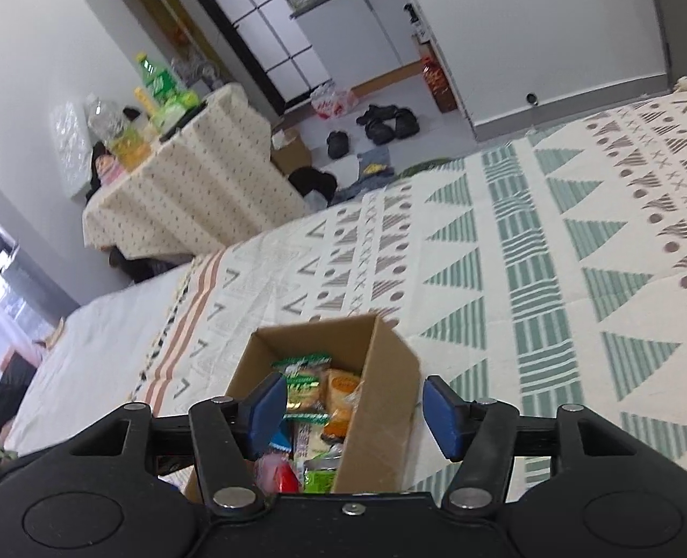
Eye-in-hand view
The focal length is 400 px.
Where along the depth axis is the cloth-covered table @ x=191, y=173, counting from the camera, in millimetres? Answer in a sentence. The cloth-covered table @ x=191, y=173 lies at roughly 857 millimetres from the camera.
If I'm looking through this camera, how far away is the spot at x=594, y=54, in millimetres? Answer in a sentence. The range from the camera to the spot at x=594, y=54 is 1110 millimetres.
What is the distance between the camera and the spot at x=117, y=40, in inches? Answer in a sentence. Relative to the camera, the spot at x=117, y=40 sits at a depth of 51.1 inches.
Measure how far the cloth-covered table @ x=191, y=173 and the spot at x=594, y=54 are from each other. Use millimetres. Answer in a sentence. The cloth-covered table @ x=191, y=173 and the spot at x=594, y=54 sit about 1441 millimetres from each other.
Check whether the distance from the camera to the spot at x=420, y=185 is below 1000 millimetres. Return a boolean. true
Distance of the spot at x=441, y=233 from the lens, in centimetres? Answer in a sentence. The spot at x=441, y=233 sits 51.2 centimetres from the camera.
